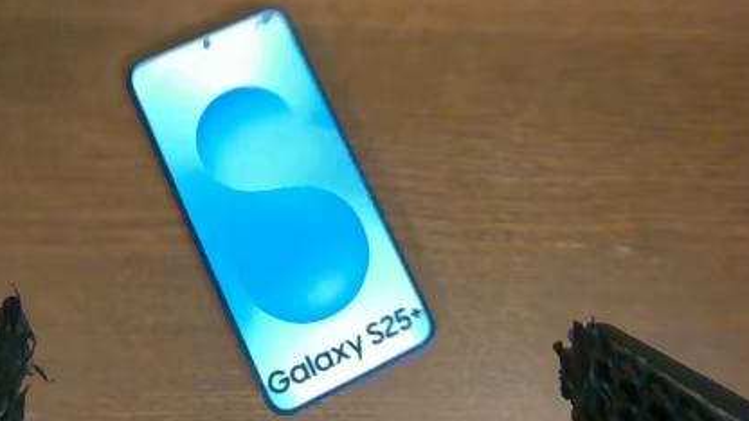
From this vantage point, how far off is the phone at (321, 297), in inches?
About 9.6in
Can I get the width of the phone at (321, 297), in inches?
About 3.0in
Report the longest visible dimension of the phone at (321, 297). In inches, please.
About 6.3in
